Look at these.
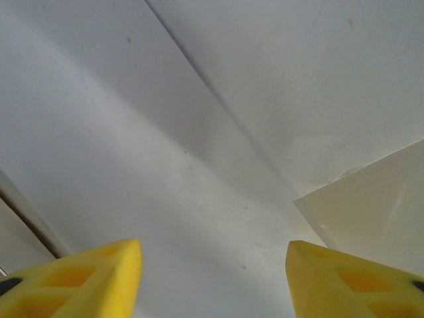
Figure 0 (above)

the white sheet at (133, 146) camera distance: 128 millimeters
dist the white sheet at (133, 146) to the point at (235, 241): 68 millimeters
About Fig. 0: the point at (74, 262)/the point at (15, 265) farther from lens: The point at (15, 265)
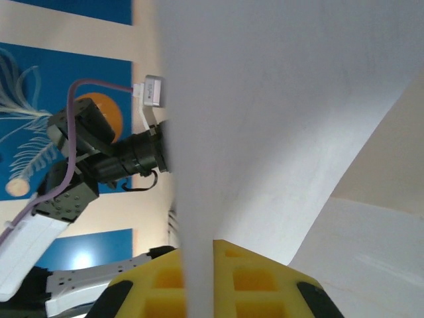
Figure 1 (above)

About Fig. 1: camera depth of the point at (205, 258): 75 millimeters
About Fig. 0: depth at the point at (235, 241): 124 millimeters
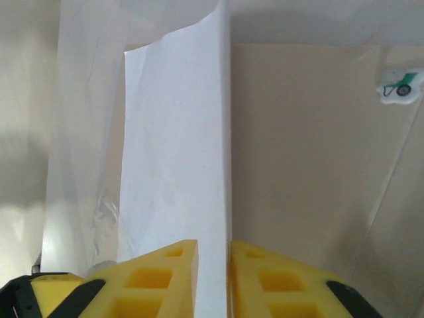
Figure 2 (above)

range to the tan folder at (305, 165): 107 millimeters
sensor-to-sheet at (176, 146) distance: 176 millimeters
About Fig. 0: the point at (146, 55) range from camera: 101 millimeters
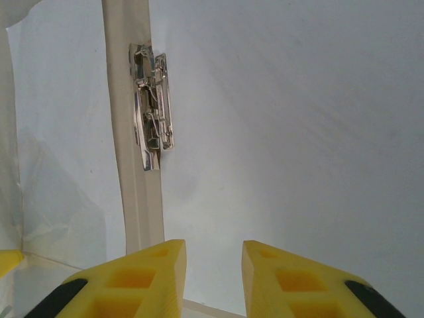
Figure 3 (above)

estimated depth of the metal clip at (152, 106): 201 millimeters
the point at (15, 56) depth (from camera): 340 millimeters
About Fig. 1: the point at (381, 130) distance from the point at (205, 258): 276 millimeters
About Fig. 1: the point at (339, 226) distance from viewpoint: 321 millimeters
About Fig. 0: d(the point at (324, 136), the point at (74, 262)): 83 millimeters
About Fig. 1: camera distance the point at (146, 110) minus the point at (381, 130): 88 millimeters
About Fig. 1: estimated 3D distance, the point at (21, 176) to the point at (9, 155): 62 millimeters
